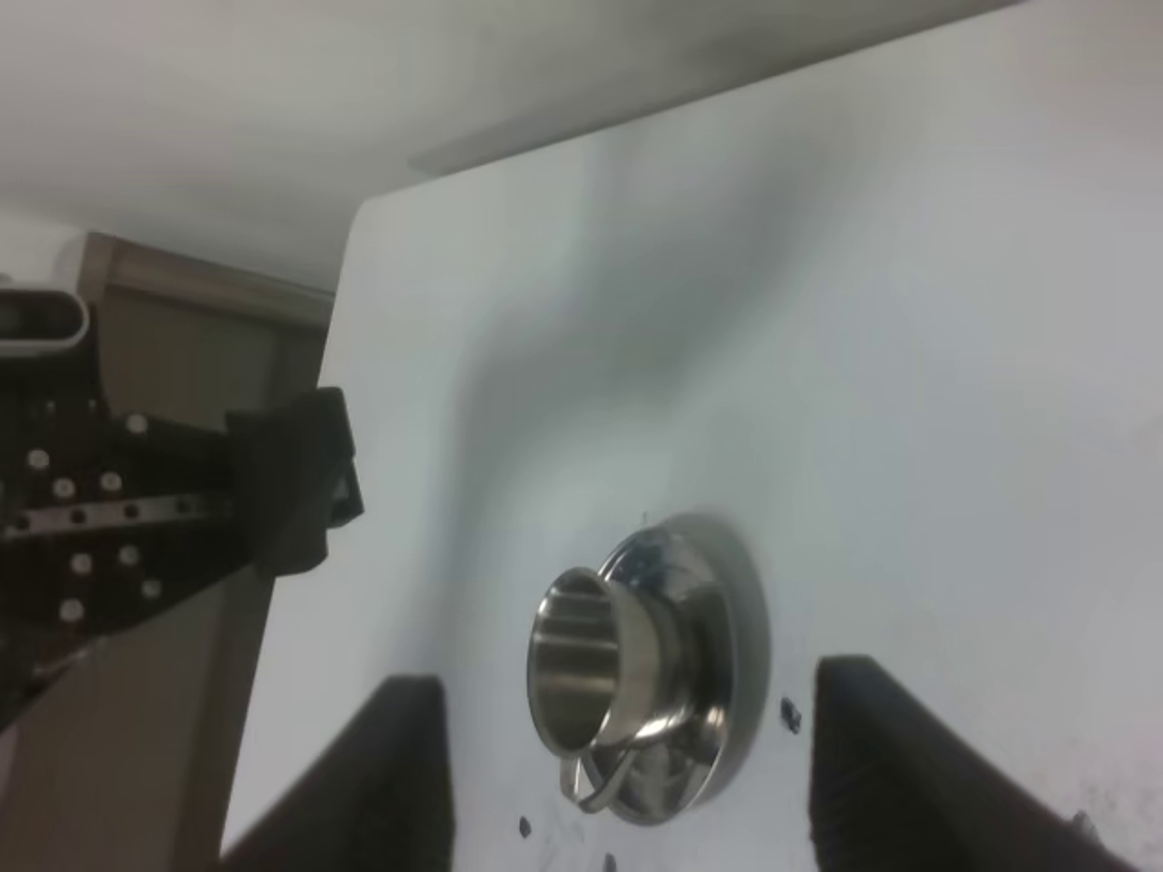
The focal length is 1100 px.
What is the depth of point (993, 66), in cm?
30.5
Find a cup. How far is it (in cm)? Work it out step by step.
Pixel: (607, 671)
Edges: (540, 736), (665, 604)
Apparent size = √((665 − 540)² + (736 − 604)²) = 182 px
True size ≈ 5.7 cm
Depth = focal length × true size / apparent size = 1100 × 5.7 / 182 = 34.5 cm
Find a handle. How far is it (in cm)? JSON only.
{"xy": [591, 803], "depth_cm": 34.8}
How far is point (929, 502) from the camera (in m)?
0.29
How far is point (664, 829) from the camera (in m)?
0.36
